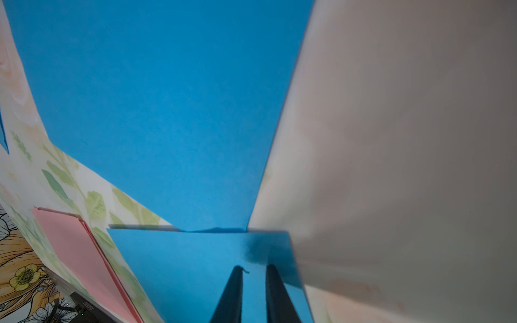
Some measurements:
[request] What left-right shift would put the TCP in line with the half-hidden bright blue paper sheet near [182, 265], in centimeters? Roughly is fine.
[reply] Left: 6 centimeters.
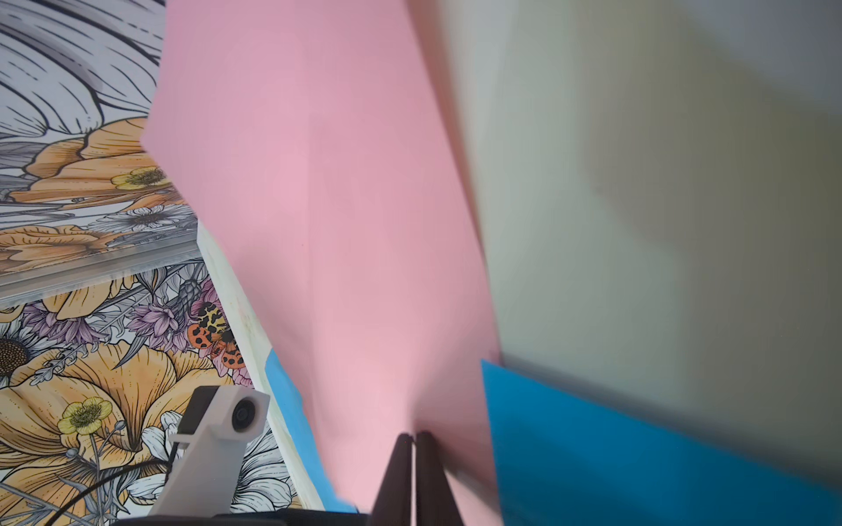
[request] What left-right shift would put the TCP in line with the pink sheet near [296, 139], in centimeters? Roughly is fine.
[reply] Left: 3 centimeters.
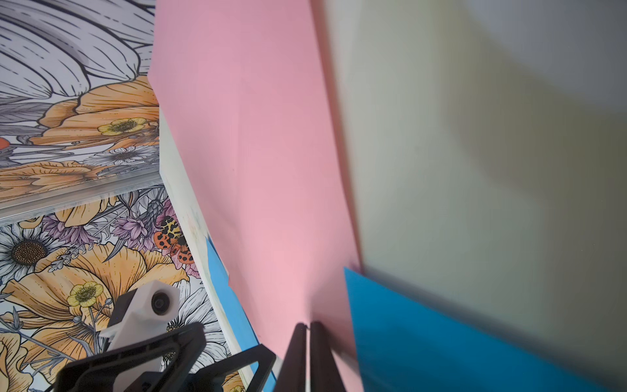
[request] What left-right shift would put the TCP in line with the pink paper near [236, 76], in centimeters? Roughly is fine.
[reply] Left: 3 centimeters.
